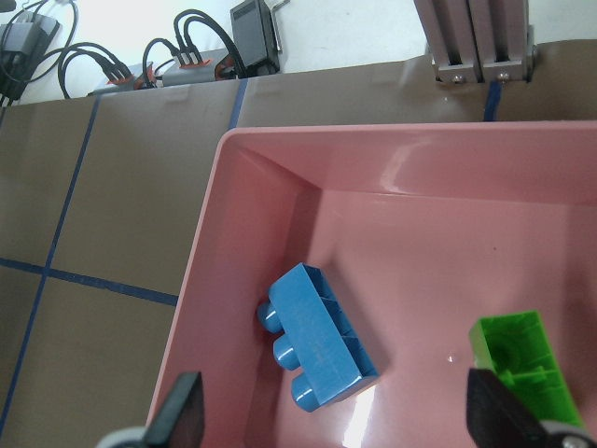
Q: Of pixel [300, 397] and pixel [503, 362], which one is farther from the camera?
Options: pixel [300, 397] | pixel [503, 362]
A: pixel [300, 397]
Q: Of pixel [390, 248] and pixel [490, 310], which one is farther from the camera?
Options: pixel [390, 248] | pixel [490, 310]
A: pixel [390, 248]
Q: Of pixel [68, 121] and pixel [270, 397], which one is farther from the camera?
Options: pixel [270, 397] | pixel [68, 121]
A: pixel [68, 121]
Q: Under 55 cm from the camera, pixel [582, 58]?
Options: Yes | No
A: Yes
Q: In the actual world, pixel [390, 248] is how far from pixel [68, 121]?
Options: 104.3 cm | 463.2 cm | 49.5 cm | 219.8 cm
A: 49.5 cm
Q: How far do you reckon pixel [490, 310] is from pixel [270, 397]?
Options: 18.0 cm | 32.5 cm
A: 18.0 cm
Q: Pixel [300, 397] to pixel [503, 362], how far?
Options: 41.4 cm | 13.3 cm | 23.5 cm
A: 13.3 cm
